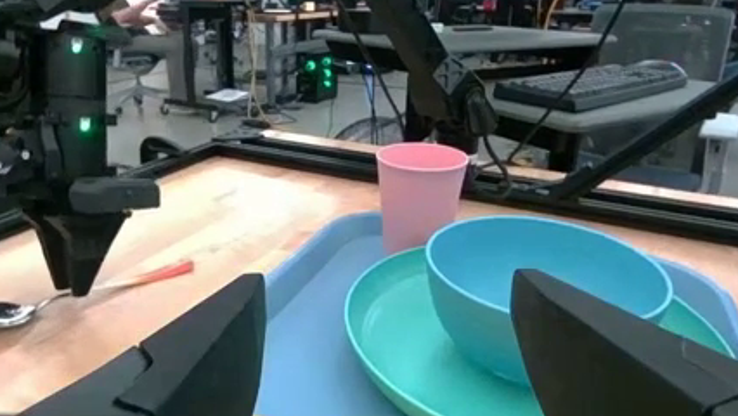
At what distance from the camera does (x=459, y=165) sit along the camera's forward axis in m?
0.501

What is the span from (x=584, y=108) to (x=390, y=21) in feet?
1.517

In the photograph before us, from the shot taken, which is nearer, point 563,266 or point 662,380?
point 662,380

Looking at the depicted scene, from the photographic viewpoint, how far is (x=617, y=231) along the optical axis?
0.655 m

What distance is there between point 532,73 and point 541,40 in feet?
0.458

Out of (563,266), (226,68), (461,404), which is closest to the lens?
(461,404)

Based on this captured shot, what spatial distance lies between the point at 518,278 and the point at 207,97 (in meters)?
5.028

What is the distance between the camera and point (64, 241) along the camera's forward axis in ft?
1.420

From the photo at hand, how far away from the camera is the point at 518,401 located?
356mm

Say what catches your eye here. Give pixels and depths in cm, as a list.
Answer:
- teal bowl (473,304): 32.7 cm

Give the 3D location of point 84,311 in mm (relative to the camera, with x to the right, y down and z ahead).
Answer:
(-235, 85, 447)

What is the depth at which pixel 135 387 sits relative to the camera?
63mm

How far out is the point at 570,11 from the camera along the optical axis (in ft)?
11.174

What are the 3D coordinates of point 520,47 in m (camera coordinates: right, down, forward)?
(0.323, -0.346, 1.220)

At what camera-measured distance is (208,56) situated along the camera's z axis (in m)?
5.117

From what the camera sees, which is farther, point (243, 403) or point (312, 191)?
point (312, 191)

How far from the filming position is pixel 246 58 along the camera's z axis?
5.180m

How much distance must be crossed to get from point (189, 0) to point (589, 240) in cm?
464.8
